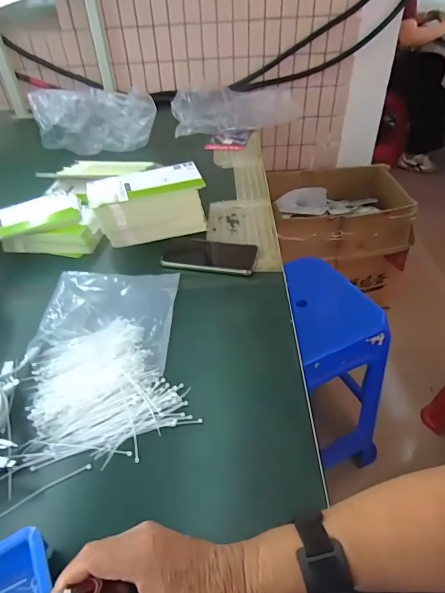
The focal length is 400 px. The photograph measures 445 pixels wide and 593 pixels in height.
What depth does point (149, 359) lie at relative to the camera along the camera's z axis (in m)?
0.53

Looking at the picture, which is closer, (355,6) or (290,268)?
(290,268)

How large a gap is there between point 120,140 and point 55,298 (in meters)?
0.57

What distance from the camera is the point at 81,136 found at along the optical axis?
964 mm

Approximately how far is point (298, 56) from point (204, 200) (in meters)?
0.71

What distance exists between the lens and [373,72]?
126.0cm

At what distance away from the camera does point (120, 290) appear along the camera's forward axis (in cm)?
63.3

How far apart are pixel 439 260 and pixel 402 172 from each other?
1.908 ft

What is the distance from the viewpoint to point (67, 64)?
1158 millimetres

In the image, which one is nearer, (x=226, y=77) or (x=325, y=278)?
(x=325, y=278)

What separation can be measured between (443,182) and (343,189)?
3.476ft

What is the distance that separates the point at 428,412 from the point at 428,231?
4.939ft

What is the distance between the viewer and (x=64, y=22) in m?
1.08

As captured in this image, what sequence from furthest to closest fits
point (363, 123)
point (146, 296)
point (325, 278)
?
point (363, 123) > point (325, 278) > point (146, 296)

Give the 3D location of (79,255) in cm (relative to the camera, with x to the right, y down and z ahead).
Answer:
(-26.0, -7.3, 71.3)

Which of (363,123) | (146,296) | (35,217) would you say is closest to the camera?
(146,296)

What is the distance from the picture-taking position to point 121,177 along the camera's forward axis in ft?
2.31

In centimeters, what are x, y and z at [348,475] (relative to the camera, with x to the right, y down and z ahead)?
(36.0, 51.3, 113.0)

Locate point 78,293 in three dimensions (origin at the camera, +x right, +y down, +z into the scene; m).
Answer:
(-0.226, -0.005, 0.616)

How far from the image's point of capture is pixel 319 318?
34.52 inches

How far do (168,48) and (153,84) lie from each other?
111mm

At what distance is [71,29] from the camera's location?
1.10 meters

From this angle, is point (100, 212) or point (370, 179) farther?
point (370, 179)
